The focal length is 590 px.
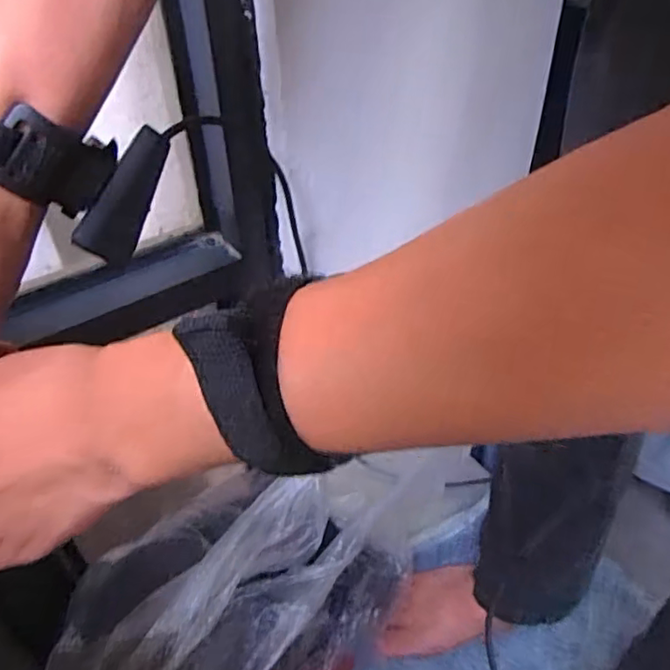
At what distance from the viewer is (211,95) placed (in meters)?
0.40

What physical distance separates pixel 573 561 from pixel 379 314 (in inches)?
20.94

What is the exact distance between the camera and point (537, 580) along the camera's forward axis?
1.912ft

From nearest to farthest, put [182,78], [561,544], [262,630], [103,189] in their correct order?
[103,189], [182,78], [262,630], [561,544]

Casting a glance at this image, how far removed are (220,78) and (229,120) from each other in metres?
0.03

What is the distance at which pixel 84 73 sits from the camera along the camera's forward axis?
24.6cm

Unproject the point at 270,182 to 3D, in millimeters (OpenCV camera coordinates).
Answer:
(-48, -115, 446)

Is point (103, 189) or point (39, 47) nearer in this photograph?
point (39, 47)

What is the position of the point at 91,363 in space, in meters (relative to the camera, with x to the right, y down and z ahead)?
(-0.092, 0.011, 0.224)

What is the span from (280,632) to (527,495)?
0.28 meters

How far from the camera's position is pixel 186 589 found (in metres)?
0.44

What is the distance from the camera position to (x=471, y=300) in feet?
0.45

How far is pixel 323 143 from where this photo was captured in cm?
43.3

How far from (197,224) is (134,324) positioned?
103mm

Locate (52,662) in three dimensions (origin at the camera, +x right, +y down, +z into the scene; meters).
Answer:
(-0.223, 0.259, 0.470)

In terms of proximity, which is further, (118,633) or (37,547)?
(118,633)

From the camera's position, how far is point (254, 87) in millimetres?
401

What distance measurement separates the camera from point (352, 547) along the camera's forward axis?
505 millimetres

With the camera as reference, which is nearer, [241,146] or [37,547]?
[37,547]

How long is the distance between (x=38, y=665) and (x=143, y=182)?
0.41 m

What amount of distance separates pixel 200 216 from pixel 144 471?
322 millimetres

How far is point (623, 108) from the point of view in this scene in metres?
0.31

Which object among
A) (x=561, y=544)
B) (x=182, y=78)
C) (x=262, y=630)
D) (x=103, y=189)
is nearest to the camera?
(x=103, y=189)
